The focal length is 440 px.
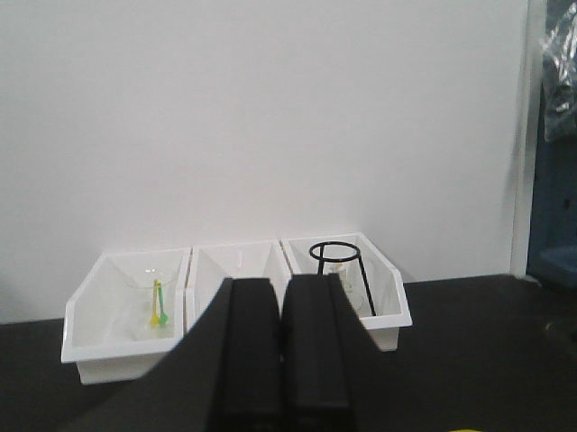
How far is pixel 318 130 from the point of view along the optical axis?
787 mm

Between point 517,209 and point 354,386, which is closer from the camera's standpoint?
point 354,386

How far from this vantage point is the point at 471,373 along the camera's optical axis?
1.990 feet

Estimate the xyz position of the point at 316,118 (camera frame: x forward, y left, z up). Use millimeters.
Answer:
(781, -62, 143)

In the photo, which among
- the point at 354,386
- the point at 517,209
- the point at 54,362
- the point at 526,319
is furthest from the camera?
the point at 517,209

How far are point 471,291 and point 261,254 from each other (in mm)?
396

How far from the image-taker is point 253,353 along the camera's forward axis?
0.088m

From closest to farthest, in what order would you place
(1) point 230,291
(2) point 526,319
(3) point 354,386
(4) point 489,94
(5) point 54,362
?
(3) point 354,386, (1) point 230,291, (5) point 54,362, (2) point 526,319, (4) point 489,94

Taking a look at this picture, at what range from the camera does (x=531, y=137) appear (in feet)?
2.718

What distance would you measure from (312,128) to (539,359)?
489 mm

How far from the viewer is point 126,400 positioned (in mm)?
69

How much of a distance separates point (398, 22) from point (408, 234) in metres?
0.384

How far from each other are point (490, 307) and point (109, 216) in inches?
26.54

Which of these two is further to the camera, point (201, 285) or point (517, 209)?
point (517, 209)

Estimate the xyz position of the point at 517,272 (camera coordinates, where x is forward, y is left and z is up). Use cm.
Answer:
(89.5, -46.7, -14.4)

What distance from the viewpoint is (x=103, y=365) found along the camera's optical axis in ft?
1.970

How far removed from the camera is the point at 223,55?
732 millimetres

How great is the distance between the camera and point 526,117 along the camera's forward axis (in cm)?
82.1

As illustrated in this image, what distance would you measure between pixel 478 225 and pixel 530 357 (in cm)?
29.8

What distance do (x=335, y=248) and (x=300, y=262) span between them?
73mm

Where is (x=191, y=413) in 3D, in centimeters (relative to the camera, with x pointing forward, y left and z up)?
(6.5, 1.3, -3.1)

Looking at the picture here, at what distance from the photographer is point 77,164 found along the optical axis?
73.8 centimetres

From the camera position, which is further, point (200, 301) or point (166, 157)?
point (166, 157)
